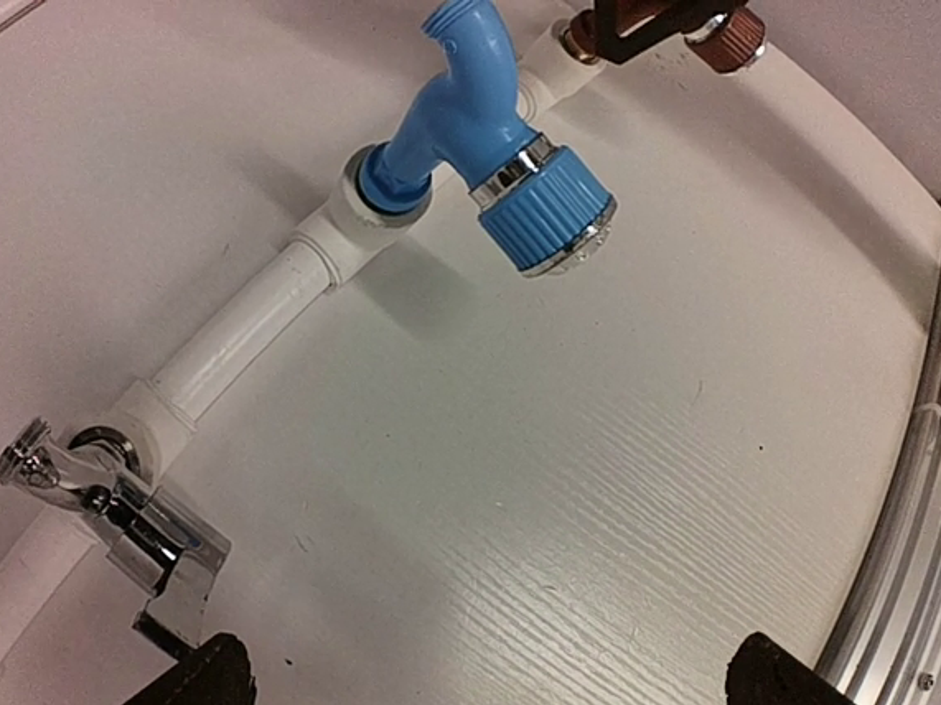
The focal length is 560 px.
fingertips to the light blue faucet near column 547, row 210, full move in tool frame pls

1.5 centimeters to the right; 6.5 centimeters up; 10.2 centimeters forward

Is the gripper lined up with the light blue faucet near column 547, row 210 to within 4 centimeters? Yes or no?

no

